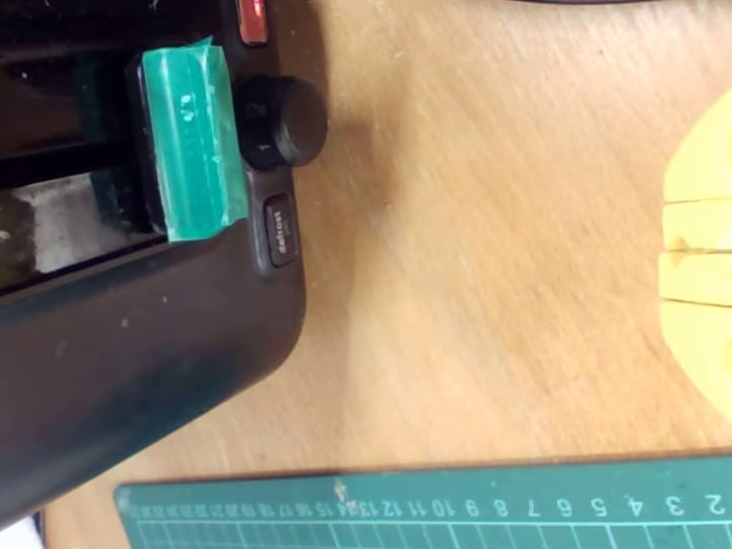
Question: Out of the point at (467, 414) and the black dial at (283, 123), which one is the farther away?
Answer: The point at (467, 414)

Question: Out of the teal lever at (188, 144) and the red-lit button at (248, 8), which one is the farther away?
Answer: The red-lit button

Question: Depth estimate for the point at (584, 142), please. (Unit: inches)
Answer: About 10.4 inches

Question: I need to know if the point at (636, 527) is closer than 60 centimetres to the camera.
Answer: Yes

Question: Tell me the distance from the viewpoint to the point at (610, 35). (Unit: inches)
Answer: About 9.9 inches

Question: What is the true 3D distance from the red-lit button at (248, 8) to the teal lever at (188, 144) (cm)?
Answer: About 6.9 centimetres

